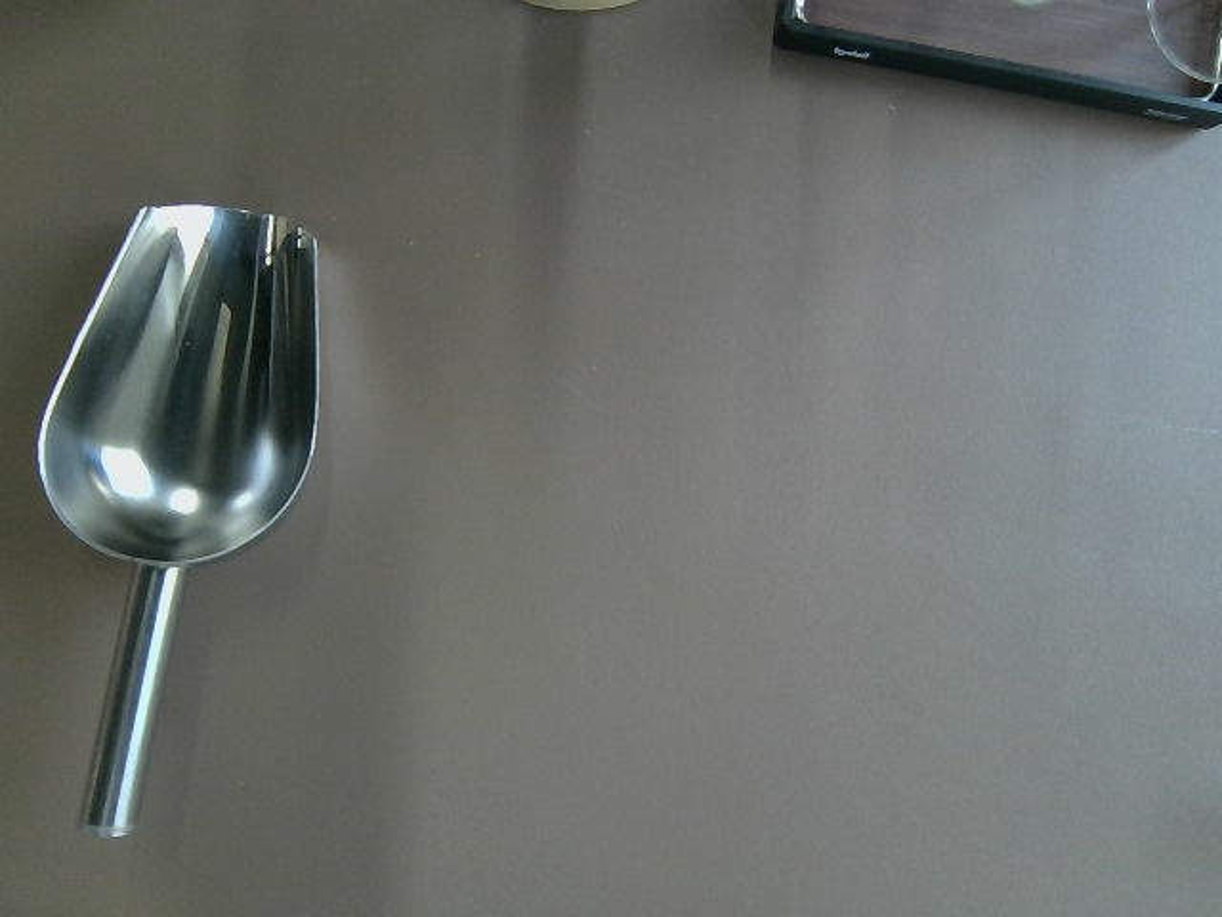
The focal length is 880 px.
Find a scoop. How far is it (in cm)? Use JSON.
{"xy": [184, 447], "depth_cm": 34.9}
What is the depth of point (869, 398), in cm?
38.8
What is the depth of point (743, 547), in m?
0.382
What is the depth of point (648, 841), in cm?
37.6
